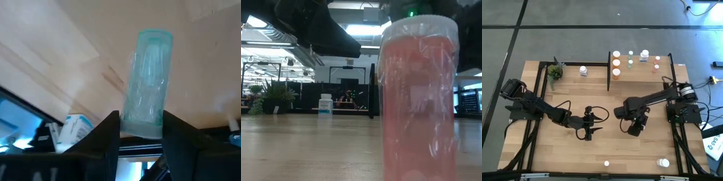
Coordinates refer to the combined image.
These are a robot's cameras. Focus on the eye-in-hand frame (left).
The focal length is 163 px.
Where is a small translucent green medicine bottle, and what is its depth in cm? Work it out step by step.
Location: (148, 81)
Edges: (140, 136), (153, 29)
Size in the image = √((153 − 140)² + (136 − 29)²) = 108 px
Actual size ≈ 6.5 cm
Depth = focal length × actual size / size in the image = 163 × 6.5 / 108 = 9.8 cm
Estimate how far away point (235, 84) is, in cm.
18.1
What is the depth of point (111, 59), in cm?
17.9
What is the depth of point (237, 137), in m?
0.239
